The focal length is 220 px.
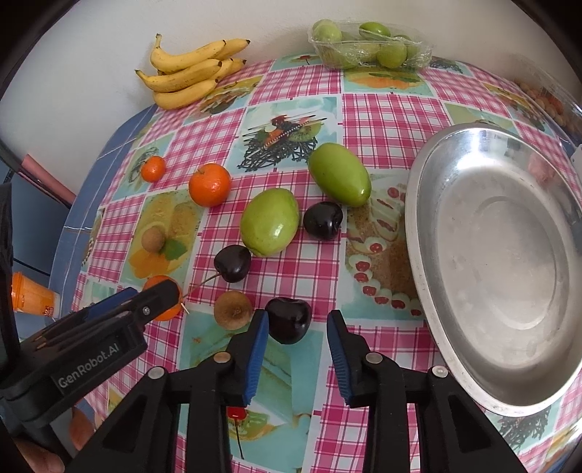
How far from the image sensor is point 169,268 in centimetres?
18.9

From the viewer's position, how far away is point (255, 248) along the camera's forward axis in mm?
141

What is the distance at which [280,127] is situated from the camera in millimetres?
214

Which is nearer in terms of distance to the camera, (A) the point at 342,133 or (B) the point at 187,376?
(B) the point at 187,376

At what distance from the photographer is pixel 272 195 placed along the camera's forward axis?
0.145 meters

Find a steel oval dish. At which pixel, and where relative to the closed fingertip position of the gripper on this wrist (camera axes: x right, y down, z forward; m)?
[429,233], offset (0.090, -0.052, 0.003)

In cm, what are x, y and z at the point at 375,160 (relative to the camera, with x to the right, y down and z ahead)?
(6.9, -8.3, 17.2)

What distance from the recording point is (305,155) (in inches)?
7.54

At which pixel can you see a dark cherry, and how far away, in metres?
(289, 320), 0.124 metres

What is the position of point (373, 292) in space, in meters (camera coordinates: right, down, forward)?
(0.051, 0.024, 0.138)

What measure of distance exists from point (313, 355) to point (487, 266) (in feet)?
0.469

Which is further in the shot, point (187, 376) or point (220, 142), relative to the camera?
point (220, 142)

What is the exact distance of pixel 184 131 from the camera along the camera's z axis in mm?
269

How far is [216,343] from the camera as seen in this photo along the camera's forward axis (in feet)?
0.500

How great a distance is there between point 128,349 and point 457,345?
0.545 feet

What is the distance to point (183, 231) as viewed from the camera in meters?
0.199

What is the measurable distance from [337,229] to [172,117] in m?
0.391

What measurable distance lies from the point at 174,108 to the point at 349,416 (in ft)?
1.711

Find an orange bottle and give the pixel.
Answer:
[33, 297]

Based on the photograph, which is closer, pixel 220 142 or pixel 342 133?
pixel 342 133
